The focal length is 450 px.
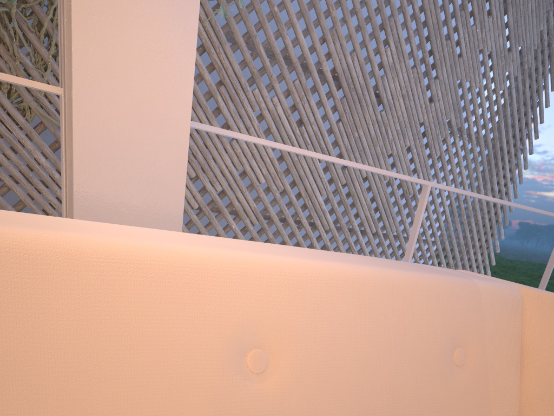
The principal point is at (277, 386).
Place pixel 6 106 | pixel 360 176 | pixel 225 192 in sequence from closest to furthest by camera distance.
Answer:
1. pixel 6 106
2. pixel 225 192
3. pixel 360 176

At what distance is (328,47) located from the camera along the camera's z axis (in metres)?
2.33

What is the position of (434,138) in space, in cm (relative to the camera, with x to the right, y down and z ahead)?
(106, -167, 299)

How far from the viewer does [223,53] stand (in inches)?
80.7

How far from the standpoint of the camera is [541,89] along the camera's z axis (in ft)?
11.1

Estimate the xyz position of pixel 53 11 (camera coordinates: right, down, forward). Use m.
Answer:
(-0.86, -1.44, 1.71)

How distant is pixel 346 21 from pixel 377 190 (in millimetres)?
900

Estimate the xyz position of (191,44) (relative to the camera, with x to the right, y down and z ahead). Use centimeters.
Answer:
(-11, -44, 58)

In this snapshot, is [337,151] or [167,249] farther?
[337,151]

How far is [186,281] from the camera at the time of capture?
0.32m

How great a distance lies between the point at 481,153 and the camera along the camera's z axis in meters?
3.33

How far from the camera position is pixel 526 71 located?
127 inches

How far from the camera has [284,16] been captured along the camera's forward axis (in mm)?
3297

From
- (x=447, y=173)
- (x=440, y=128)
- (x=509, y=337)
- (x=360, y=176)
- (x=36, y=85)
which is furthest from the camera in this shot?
(x=447, y=173)

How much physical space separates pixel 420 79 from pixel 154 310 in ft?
10.5

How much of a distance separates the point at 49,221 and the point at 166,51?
1.28 ft

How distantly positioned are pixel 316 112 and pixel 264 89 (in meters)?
0.35

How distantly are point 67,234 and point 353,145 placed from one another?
2.78 metres

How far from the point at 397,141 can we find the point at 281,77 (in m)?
0.91

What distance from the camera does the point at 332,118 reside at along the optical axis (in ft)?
8.18

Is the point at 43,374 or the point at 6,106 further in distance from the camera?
the point at 6,106

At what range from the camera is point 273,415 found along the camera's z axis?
14.3 inches

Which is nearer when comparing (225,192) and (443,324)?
(443,324)
